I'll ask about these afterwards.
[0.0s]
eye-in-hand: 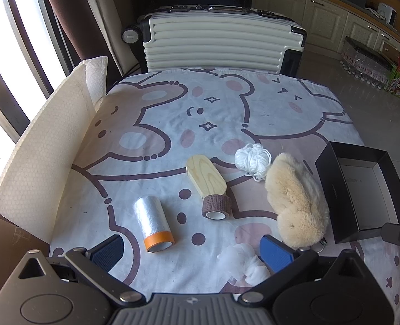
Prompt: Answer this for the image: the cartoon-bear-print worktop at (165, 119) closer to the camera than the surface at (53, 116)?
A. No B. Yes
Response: A.

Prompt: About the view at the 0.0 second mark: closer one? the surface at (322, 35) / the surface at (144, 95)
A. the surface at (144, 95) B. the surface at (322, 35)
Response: A.

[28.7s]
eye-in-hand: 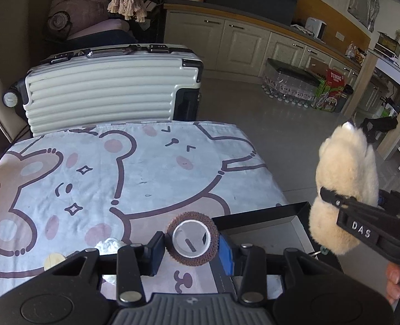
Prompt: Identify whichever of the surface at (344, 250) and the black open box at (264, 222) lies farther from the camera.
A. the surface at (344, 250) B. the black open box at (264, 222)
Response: B.

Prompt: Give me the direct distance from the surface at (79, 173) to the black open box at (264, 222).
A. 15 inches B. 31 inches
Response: A.

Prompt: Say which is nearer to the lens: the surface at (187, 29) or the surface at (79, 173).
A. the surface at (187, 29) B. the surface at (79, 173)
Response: B.

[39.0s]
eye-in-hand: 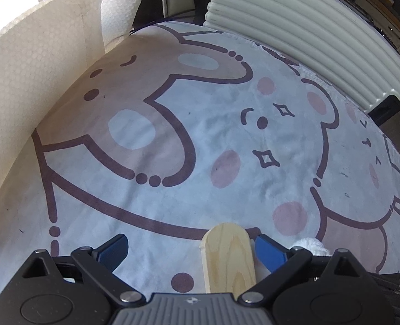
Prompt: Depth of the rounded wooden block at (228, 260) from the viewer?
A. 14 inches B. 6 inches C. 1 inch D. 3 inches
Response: B.

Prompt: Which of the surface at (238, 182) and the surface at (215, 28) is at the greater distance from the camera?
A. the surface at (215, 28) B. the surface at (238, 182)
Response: A.

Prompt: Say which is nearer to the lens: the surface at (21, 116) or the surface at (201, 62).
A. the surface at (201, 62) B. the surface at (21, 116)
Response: B.

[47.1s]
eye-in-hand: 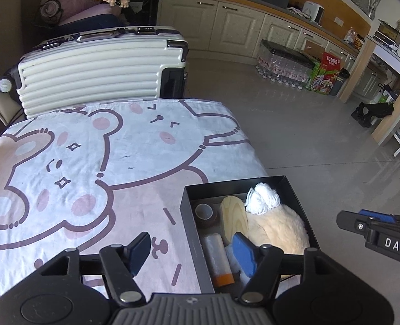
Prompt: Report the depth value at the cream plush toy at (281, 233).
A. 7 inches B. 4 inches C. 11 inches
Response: C.

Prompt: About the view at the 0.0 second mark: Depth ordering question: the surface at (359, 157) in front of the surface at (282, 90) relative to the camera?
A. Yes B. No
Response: A.

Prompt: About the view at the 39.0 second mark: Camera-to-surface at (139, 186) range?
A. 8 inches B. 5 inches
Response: A.

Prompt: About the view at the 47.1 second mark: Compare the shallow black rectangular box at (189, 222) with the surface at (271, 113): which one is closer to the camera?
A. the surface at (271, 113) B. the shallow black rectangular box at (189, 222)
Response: B.

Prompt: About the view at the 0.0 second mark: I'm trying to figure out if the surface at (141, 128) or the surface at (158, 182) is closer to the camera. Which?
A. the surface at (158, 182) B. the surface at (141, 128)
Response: A.

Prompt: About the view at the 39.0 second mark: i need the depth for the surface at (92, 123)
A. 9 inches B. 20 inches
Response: A.

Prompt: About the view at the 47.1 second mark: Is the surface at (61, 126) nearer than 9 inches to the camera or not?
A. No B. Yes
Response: A.

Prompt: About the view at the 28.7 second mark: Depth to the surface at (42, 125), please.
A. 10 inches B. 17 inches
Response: B.

